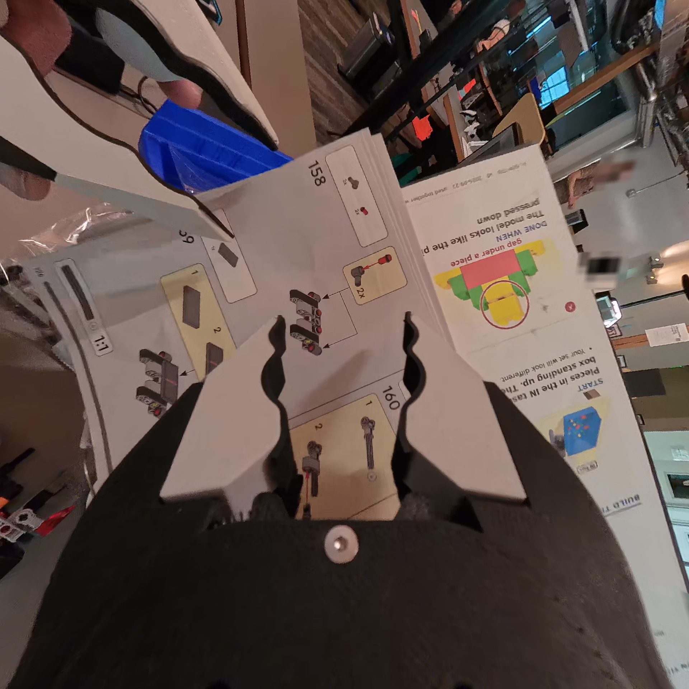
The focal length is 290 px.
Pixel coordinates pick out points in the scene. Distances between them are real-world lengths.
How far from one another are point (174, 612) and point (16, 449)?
12.76 inches

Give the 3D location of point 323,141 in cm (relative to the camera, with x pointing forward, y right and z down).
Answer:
(205.3, -14.9, -144.1)

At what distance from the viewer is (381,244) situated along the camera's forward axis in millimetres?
168

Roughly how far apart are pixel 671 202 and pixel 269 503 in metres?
7.527

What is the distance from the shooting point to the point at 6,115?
8.8 centimetres

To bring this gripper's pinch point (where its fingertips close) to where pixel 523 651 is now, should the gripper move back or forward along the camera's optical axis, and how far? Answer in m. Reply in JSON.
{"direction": "back", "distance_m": 0.114}

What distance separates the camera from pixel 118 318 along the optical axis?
158 millimetres

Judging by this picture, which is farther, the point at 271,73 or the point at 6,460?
the point at 271,73

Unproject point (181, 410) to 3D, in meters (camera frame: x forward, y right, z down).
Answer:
(0.080, -0.045, 0.018)

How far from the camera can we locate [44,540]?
0.243 meters

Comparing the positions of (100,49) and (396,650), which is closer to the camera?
(396,650)

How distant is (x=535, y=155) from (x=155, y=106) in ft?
1.600

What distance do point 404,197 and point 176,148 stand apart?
334 mm

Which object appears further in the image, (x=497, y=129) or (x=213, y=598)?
(x=497, y=129)

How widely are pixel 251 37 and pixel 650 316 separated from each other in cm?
657.1

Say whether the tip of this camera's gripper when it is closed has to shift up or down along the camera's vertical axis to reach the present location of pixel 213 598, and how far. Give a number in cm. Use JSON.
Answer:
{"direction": "down", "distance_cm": 5.3}

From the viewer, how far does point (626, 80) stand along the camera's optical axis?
479.2cm

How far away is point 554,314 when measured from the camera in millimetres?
175

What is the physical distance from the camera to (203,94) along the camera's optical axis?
0.454 m

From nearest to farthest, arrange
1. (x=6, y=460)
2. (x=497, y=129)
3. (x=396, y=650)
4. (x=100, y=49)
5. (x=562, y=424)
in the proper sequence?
(x=396, y=650) → (x=562, y=424) → (x=6, y=460) → (x=100, y=49) → (x=497, y=129)

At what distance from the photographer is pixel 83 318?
157 millimetres

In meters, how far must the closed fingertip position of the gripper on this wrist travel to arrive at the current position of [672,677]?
0.318

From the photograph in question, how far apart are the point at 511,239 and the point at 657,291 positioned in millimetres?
6873

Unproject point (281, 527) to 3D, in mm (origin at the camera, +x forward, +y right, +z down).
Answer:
(51, -11, 33)

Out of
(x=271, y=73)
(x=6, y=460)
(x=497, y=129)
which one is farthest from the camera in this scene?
(x=497, y=129)

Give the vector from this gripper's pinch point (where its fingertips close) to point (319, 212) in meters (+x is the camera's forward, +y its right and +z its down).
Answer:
(0.014, -0.015, -0.061)

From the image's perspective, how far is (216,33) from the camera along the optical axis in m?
0.520
